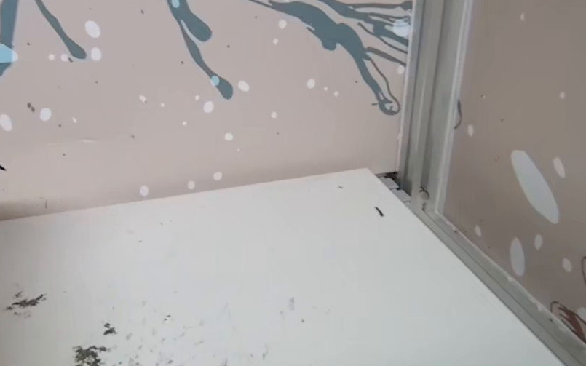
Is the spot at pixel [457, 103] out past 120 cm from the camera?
no

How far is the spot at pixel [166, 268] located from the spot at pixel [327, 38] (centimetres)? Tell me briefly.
26.3 cm

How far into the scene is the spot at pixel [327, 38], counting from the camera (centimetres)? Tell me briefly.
The spot at pixel [327, 38] sits about 50.2 cm away.

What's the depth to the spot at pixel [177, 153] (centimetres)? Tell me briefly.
Around 50.0 cm.

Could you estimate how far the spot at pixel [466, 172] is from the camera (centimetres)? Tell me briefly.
Maybe 50.7 cm.

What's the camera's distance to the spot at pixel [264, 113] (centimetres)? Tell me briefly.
51.2 cm, roughly.

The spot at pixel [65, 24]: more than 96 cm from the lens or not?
no

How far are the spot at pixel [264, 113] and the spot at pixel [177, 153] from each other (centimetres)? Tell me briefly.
Just about 9.7 cm.

